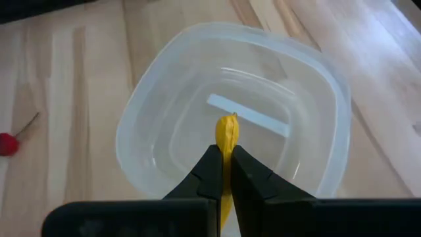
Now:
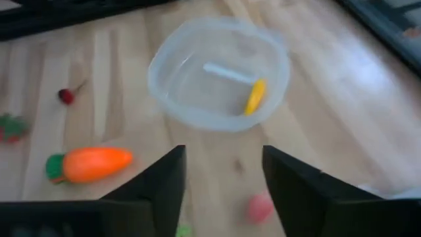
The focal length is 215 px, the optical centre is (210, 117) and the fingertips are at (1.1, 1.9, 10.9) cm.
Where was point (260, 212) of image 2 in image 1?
out of view
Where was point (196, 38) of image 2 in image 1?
[196, 54]
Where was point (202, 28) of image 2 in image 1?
[205, 40]
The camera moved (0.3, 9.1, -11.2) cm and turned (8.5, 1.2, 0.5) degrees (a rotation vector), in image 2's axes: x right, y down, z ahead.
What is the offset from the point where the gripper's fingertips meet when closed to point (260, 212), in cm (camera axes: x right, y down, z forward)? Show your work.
Same point in image 1: out of view, so can't triangulate
Depth by eye ≈ 22.4 cm
Right of the camera = (x − centre x) × depth ÷ focal length = (260 − 210) × 22.4 ÷ 215 = 5.2 cm
Down from the camera = (y − centre y) × depth ÷ focal length = (212 − 117) × 22.4 ÷ 215 = 9.9 cm
From the fingertips = (right, down, depth) − fingertips = (5.2, 9.9, 22.4) − (1.1, 1.9, 10.9) = (4.1, 8.0, 11.5) cm
Between the fingers? no
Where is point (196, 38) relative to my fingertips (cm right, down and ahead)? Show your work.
Same point in image 1: (196, 54)
Lens distortion: small
Corrected for the turn = (196, 54) rotated by (-8.5, -1.2, -0.5) degrees = (192, 87)
Disparity in y = 87 − 38 = 49 px
Pixels from centre = 87 − 117 = -30 px
Depth = (focal length × move down − pixels from centre × move ahead) ÷ disparity = (215 × 9.1 − (-30) × (-11.2)) ÷ 49 = (1956.5 − 336) ÷ 49 = 1620.5 ÷ 49 = 33.1 cm
Right of the camera = (x − centre x) × depth ÷ focal length = (196 − 210) × 33.1 ÷ 215 = -2.2 cm
Down from the camera = (y − centre y) × depth ÷ focal length = (38 − 117) × 33.1 ÷ 215 = -12.2 cm
From the fingertips = (right, down, depth) − fingertips = (-2.2, -12.2, 33.1) − (1.1, 1.9, 10.9) = (-3.3, -14.1, 22.2) cm
Between the fingers? no
